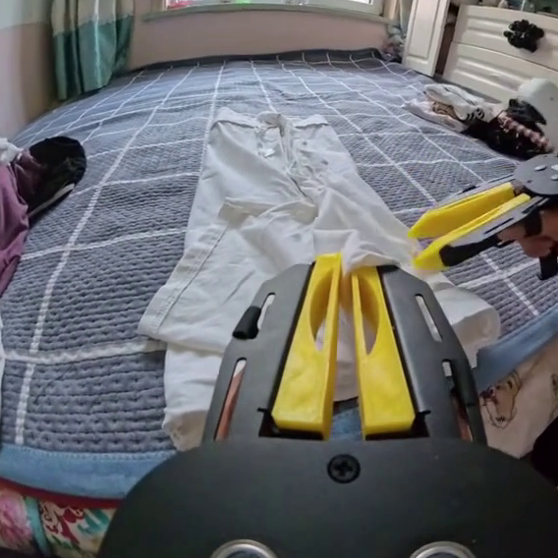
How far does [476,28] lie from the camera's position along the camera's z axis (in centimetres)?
84.9

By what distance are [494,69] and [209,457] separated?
5.842 feet

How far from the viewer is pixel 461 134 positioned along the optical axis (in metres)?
0.703

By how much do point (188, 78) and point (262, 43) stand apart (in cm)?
79.8

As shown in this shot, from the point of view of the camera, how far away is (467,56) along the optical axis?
1.000m

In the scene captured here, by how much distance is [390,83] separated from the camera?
1225mm

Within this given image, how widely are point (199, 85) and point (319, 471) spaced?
141.5cm

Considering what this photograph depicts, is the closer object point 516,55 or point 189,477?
point 189,477

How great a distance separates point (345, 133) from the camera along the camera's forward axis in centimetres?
65.6

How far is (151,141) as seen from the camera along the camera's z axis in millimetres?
616

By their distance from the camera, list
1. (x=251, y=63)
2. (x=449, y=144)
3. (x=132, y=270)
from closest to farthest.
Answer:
1. (x=132, y=270)
2. (x=449, y=144)
3. (x=251, y=63)

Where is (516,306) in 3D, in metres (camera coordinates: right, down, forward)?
(0.300, 0.044, 0.265)

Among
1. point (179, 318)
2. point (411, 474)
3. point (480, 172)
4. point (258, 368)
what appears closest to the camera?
point (411, 474)

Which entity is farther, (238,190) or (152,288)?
(238,190)

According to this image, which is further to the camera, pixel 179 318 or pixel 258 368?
pixel 179 318

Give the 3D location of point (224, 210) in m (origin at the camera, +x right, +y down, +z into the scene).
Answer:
(-0.080, -0.095, 0.387)

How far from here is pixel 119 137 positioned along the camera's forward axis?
649mm

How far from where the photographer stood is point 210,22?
1.417 m

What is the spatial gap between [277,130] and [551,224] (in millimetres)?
596

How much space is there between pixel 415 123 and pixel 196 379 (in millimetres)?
912

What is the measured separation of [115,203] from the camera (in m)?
0.441

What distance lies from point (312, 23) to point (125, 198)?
2.096 metres

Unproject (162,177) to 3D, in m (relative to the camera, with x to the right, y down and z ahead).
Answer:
(-0.230, -0.185, 0.492)
